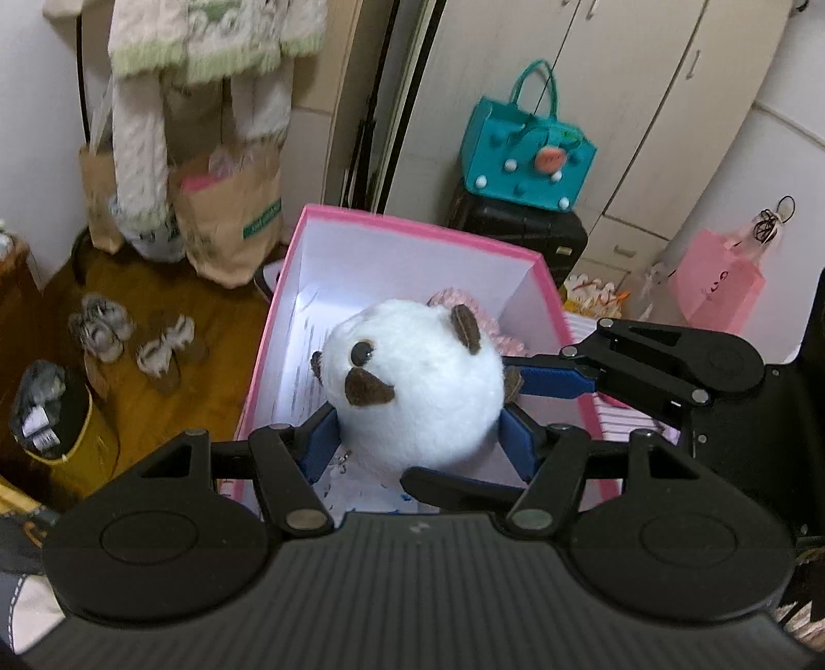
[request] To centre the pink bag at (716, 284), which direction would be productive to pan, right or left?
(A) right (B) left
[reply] (A) right
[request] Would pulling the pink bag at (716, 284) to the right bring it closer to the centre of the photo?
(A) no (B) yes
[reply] (A) no
